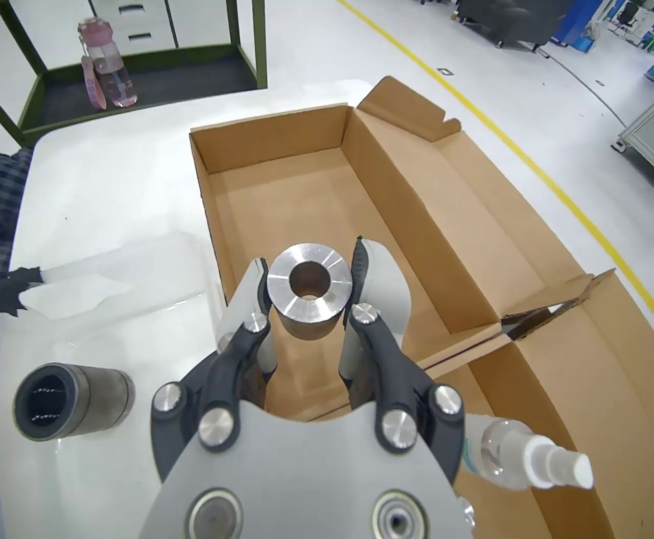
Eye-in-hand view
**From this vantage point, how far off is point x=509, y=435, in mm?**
135 mm

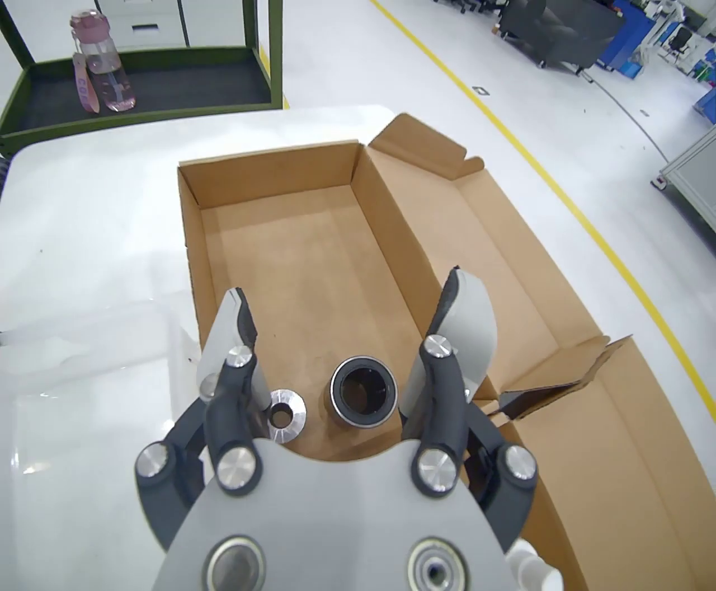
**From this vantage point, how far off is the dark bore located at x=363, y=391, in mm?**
239 mm

